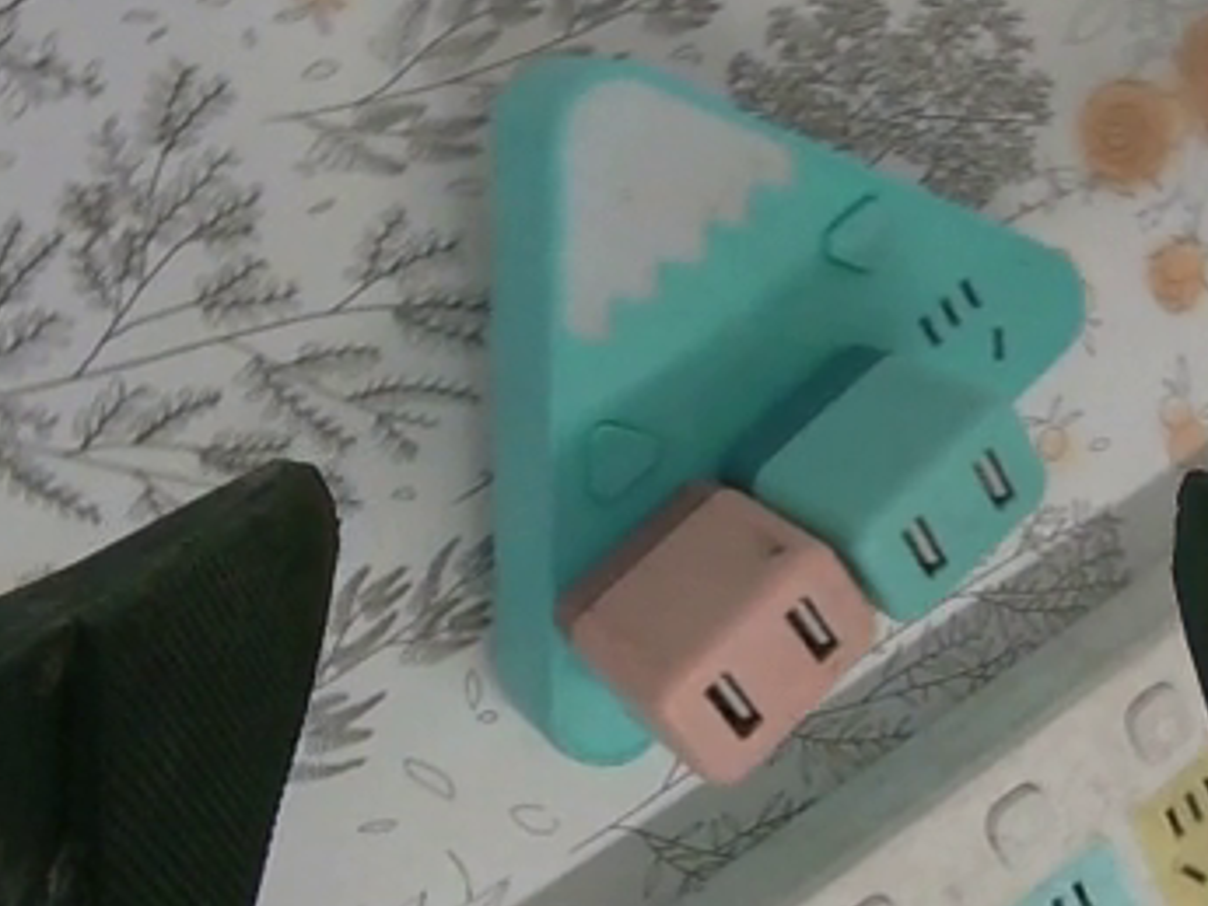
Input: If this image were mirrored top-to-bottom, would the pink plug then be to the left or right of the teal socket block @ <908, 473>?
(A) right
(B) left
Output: B
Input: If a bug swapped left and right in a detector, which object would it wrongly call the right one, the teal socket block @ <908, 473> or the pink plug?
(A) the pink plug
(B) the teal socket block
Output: A
